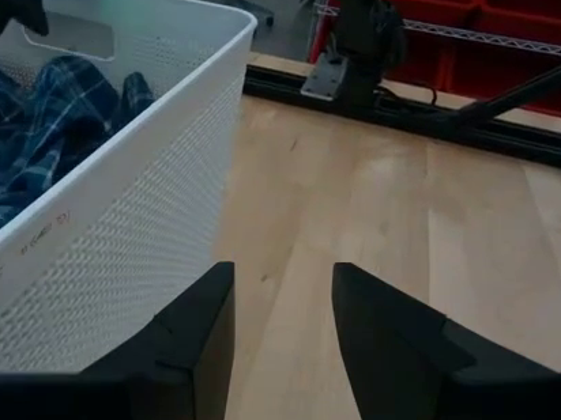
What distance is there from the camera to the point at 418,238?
475 mm

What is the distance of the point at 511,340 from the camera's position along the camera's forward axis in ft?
1.272

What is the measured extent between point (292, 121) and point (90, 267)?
0.516 m

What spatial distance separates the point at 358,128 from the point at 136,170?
52.9 cm

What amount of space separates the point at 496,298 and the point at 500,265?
0.049m

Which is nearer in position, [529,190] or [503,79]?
[529,190]

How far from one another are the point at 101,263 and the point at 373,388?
117 millimetres

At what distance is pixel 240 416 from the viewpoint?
0.975 feet

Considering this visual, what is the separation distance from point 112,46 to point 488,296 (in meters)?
0.386

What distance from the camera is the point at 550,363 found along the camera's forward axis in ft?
1.231

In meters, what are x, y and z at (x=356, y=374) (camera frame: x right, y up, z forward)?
(0.015, -0.034, 0.092)

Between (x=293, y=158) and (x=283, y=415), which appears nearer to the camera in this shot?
(x=283, y=415)

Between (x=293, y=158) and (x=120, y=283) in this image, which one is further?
(x=293, y=158)

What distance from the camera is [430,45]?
6.508ft

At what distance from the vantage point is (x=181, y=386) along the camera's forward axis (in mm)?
53

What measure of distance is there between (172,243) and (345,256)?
23.0 cm

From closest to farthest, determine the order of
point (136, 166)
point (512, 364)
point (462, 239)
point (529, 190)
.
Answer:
point (512, 364)
point (136, 166)
point (462, 239)
point (529, 190)

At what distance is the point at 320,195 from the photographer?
1.669ft

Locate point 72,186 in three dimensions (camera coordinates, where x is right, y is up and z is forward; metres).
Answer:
(-0.060, 0.007, 0.122)

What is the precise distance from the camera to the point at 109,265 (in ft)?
0.564

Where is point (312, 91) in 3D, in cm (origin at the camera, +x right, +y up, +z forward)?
(4.7, 18.1, 68.1)

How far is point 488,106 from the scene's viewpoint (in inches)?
25.18

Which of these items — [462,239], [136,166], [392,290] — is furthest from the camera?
[462,239]
